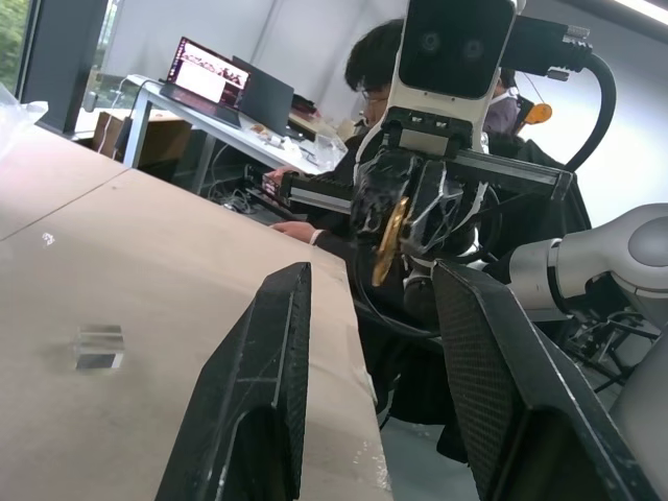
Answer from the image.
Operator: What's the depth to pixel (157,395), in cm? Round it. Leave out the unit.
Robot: 31
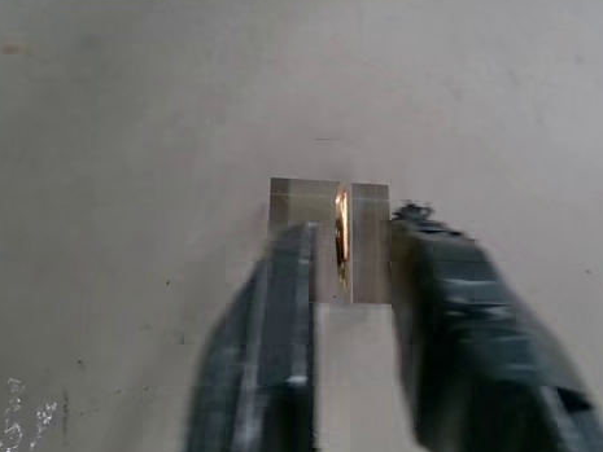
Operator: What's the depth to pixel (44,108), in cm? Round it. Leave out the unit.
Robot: 14
